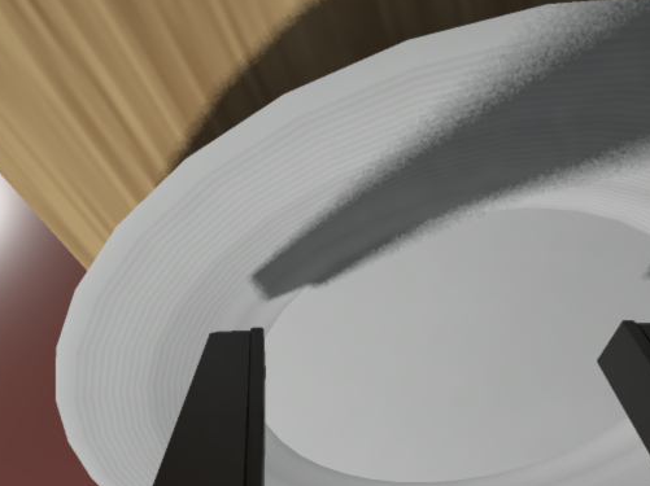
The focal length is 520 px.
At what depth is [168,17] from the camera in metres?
0.071

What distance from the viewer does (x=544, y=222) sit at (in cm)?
9.6

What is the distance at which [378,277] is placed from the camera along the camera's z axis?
0.332 feet

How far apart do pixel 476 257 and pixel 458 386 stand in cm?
4.1

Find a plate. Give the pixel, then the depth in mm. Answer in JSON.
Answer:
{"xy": [423, 285], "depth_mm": 104}

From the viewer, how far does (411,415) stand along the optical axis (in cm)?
13.3

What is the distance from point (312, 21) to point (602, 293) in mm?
80

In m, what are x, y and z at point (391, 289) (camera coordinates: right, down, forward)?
(0.013, 0.009, 0.104)

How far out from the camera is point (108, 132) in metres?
0.081

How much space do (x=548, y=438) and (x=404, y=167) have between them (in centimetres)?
10.5

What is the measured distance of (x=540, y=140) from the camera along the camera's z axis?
0.250ft

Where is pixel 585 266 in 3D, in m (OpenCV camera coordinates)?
(0.050, 0.004, 0.104)

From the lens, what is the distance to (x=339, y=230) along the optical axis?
3.43 inches

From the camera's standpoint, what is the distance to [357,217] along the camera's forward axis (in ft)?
0.280
